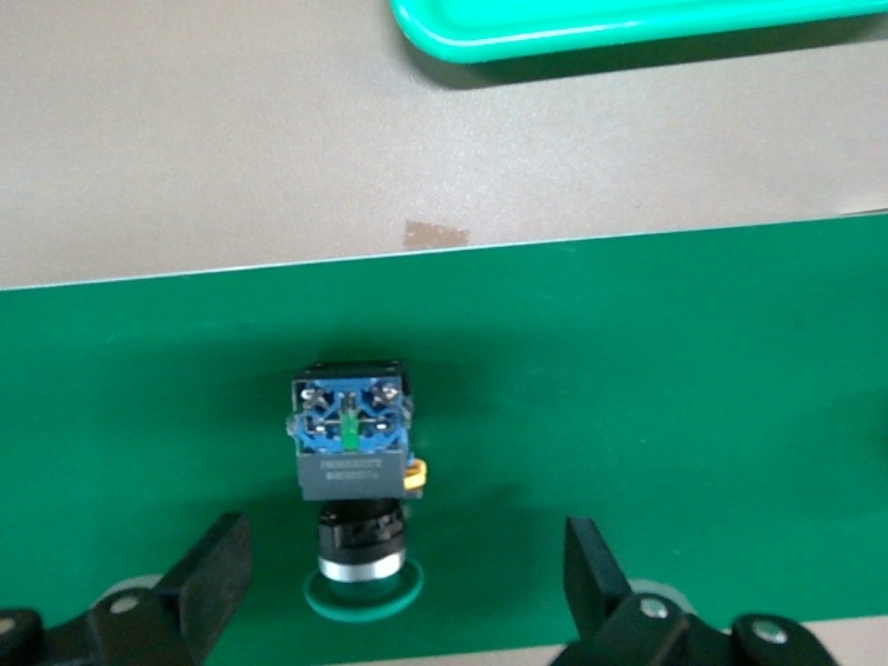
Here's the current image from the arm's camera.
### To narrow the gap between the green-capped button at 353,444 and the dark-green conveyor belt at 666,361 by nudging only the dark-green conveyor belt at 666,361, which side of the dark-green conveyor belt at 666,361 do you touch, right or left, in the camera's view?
right

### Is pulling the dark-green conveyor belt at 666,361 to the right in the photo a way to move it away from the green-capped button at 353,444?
yes

